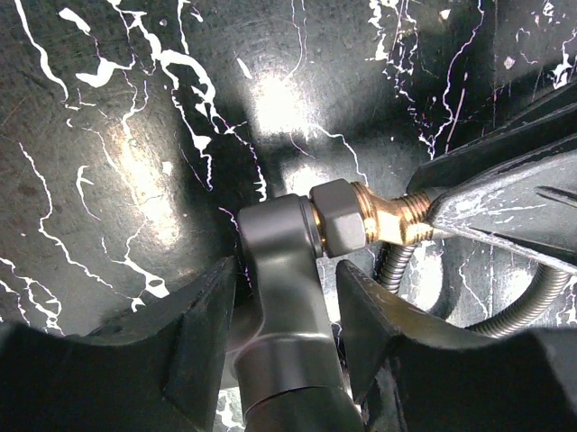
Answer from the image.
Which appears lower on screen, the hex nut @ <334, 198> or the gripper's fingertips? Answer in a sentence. The gripper's fingertips are lower in the photo.
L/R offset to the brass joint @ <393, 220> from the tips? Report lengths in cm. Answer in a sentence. Lining my fingers up with the brass joint @ <393, 220> takes a sideways move of 4.2 cm right.
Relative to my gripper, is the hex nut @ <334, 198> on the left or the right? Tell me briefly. Measured against the claw, the hex nut @ <334, 198> lies right.
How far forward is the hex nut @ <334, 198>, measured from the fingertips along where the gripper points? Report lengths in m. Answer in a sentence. The forward offset of the hex nut @ <334, 198> from the gripper's fingertips along the approach axis is 0.012 m.
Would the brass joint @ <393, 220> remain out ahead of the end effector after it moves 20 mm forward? No.
